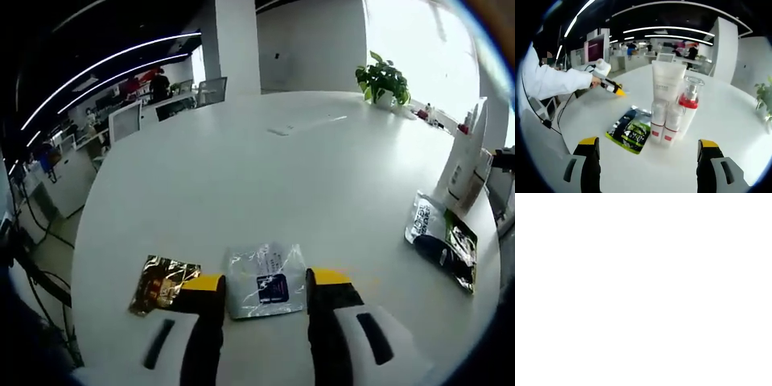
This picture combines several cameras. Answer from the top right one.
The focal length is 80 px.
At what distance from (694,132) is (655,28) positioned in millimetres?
4310

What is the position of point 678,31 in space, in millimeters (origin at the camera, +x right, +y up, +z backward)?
(1334, 3084, -2721)

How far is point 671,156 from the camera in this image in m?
0.168

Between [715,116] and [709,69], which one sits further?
[709,69]

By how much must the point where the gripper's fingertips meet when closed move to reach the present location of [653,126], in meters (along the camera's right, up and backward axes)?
(-0.002, 0.003, -0.036)

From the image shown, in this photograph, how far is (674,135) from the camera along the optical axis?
14.9 cm

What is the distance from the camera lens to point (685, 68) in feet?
0.402

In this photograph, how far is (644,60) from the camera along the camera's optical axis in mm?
2362

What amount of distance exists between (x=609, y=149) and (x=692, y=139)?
0.227 metres

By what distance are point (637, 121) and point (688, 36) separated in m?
4.247

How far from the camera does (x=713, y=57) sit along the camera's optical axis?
6.608 feet

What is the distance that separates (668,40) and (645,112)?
3.999m

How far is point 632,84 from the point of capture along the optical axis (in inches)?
20.14

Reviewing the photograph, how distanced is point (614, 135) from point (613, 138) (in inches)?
0.43

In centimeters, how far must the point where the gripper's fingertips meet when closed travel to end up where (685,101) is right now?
7.7

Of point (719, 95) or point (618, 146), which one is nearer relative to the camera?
point (618, 146)

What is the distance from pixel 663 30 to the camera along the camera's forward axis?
9.408ft

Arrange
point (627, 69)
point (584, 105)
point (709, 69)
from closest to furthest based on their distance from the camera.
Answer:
point (584, 105)
point (709, 69)
point (627, 69)

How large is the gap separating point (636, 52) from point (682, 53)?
81.11 inches

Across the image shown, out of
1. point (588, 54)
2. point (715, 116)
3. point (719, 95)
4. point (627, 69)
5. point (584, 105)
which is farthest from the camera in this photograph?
point (627, 69)

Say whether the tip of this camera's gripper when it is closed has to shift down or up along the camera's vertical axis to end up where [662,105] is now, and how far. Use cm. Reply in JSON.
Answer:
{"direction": "up", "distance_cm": 4.6}

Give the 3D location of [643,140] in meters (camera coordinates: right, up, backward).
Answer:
(-0.013, -0.106, -0.205)

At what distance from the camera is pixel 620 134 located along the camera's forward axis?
220 mm

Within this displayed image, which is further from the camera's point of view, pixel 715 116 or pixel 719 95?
pixel 719 95

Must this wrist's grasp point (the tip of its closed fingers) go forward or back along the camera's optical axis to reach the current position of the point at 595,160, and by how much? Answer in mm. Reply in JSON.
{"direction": "back", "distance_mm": 72}

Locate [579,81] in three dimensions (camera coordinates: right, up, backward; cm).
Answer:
(-26.5, 7.4, -23.9)

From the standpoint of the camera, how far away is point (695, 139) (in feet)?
0.669
